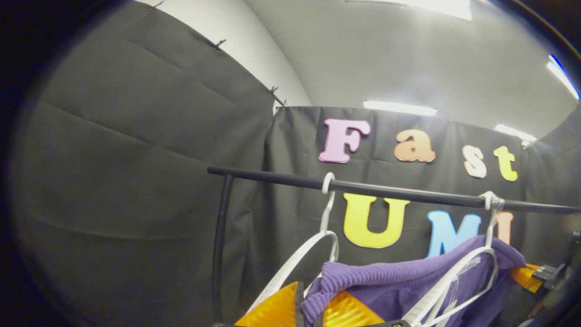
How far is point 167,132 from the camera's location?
65.1 cm

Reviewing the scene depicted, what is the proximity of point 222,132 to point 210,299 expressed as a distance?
0.923 meters

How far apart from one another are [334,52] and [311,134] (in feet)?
5.093

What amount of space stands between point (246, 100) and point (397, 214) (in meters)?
1.067

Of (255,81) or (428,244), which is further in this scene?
(255,81)

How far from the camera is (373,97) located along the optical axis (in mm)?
2541

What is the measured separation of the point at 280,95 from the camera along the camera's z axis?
1424 mm

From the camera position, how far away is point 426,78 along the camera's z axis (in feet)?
5.898

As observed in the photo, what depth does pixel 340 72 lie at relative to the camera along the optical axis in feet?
7.217

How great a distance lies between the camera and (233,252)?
2.640ft

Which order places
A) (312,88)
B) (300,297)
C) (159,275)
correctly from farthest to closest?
(312,88), (159,275), (300,297)

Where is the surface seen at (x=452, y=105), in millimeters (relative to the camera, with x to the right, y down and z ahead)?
(2298, -1055, 1952)

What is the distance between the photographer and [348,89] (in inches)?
98.01

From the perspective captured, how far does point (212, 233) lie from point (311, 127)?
0.844 meters

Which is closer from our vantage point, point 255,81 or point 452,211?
point 452,211

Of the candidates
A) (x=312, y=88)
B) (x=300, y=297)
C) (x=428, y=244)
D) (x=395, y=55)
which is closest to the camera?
(x=300, y=297)

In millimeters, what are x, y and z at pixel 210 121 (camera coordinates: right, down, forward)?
(-379, -230, 845)

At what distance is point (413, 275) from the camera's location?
0.381 ft

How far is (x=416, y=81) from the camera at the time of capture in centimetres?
192.5

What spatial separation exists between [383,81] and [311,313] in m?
2.774

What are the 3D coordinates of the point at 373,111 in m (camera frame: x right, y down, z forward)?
(0.504, -0.377, 1.082)

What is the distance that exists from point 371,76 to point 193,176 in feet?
7.996

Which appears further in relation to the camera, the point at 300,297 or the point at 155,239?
the point at 155,239
